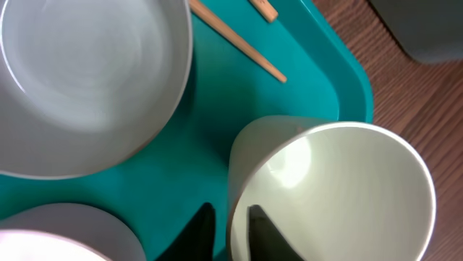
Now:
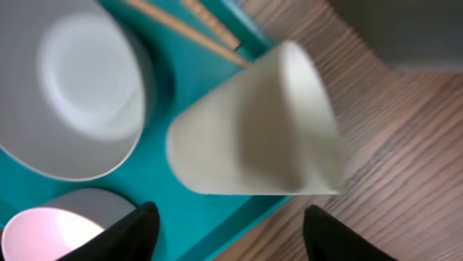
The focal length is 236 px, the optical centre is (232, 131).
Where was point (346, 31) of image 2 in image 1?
[373, 21]
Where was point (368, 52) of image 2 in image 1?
[392, 42]
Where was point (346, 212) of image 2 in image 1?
hidden
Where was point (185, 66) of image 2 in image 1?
[213, 41]
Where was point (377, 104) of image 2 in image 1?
[396, 93]
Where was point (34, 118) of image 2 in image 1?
out of view
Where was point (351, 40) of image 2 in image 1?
[378, 30]
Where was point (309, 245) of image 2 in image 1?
on the gripper
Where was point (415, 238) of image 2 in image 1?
hidden
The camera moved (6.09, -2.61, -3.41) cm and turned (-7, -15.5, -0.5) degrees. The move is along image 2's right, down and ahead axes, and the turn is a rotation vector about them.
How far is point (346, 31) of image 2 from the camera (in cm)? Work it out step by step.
In image 1: (373, 21)
Lens distortion: small
Corrected for the turn = (373, 21) rotated by (7, 15.5, 0.5) degrees = (499, -50)
Disparity in x = 499 - 346 = 153 px
Pixels from centre = 499 - 232 = 267 px
Depth = (focal length × move right - pixels from centre × move ahead) / disparity = (236 × 6.09 - 267 × (-3.41)) / 153 = (1437.24 - (-910.47)) / 153 = 2347.71 / 153 = 15.3 cm
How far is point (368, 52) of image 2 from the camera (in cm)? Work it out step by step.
In image 1: (392, 42)
Lens distortion: small
Corrected for the turn = (392, 42) rotated by (7, 15.5, 0.5) degrees = (529, -23)
Disparity in x = 529 - 368 = 161 px
Pixels from centre = 529 - 232 = 297 px
Depth = (focal length × move right - pixels from centre × move ahead) / disparity = (236 × 6.09 - 297 × (-3.41)) / 161 = (1437.24 - (-1012.77)) / 161 = 2450.01 / 161 = 15.2 cm
